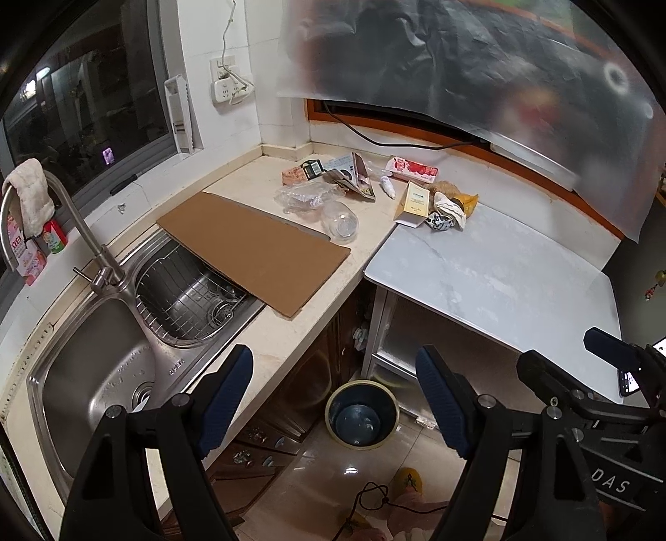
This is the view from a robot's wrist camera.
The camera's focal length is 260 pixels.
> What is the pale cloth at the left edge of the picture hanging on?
The curved neck of the tap.
> Now find how far the bin seen at x=361, y=413 is from the bench seen at x=287, y=333. Reply in plain English.
Approximately 72.9 centimetres.
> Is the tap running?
No, no water is coming out of the tap.
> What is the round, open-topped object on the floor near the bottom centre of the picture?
It is a bucket or bin.
> Please compare the spot at pixel x=431, y=102 and the bench seen at x=287, y=333 and say which is nearer to the camera. Reply in plain English.
It looks like the bench seen at x=287, y=333 is nearer.
> Estimate depth: the bin seen at x=361, y=413. Reply in plain English.
It's roughly 89.9 centimetres from the lens.
